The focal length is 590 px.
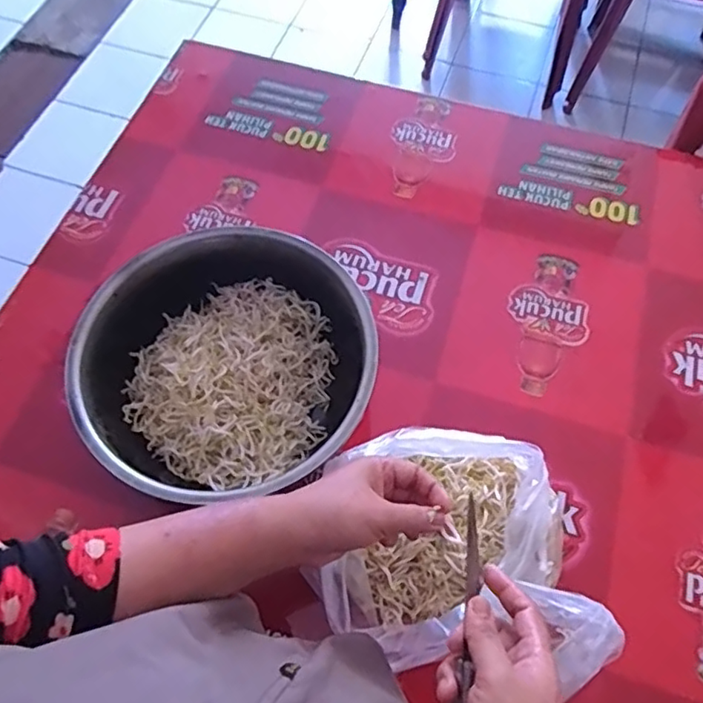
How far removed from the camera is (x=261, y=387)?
63.5cm

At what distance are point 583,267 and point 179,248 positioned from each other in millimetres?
493

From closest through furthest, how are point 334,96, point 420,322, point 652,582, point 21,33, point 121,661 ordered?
point 121,661 < point 652,582 < point 420,322 < point 334,96 < point 21,33

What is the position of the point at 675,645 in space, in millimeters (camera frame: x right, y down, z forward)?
(306, 278, 561)

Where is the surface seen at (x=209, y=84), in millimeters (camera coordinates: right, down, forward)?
(-211, -397, 882)

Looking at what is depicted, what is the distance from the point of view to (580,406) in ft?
2.192

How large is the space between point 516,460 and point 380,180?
0.426 meters

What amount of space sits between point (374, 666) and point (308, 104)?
75.2 centimetres

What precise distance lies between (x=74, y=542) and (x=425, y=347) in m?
0.441

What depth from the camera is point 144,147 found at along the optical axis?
0.822m

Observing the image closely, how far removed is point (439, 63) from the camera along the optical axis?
1.946 m

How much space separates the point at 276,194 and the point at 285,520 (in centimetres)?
53.0

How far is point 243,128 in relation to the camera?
33.66 inches

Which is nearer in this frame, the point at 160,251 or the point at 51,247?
the point at 160,251

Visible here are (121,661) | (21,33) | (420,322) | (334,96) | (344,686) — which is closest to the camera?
(121,661)

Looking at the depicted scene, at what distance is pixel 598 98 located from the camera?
1.875m

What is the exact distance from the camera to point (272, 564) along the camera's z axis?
406 mm

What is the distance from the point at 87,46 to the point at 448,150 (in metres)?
1.745

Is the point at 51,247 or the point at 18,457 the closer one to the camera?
the point at 18,457

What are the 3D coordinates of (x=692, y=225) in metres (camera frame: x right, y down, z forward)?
(0.450, -0.166, 0.784)

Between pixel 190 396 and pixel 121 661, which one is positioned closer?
pixel 121 661

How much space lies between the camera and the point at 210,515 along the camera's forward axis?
1.323ft

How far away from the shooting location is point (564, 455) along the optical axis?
2.120ft
